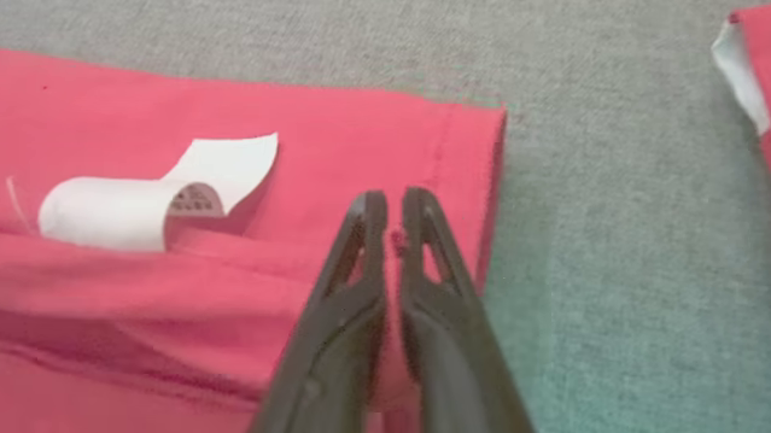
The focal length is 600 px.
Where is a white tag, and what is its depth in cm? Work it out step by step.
Pixel: (109, 214)
Edge pixels: (47, 236), (272, 166)
Size in the image = √((272 − 47)² + (236 − 166)²) = 236 px
Physical size ≈ 5.3 cm
Distance = focal length × physical size ÷ size in the image = 600 × 5.3 ÷ 236 = 13.5 cm
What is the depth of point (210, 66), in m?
0.193
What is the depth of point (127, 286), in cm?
12.9
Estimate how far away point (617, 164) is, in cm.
15.9
